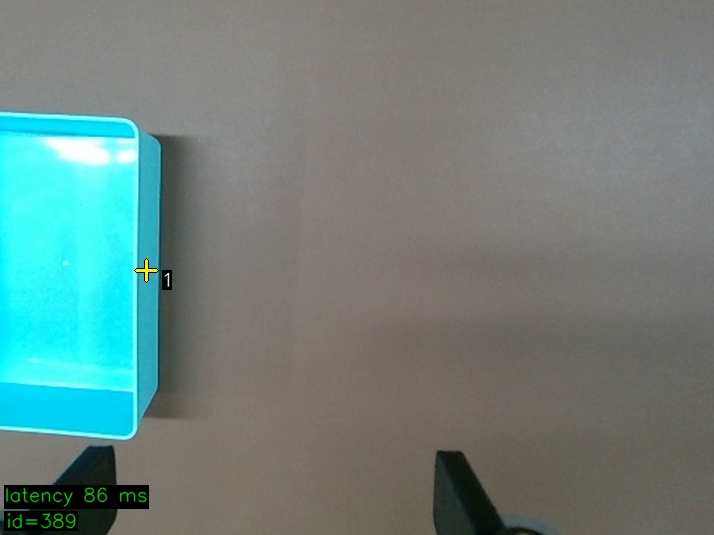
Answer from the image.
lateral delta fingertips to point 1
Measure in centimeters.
Estimate: 16 cm to the left.
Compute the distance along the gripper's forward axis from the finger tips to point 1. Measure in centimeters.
Close to 41 cm.
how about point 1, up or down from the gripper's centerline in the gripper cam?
That's a move up.
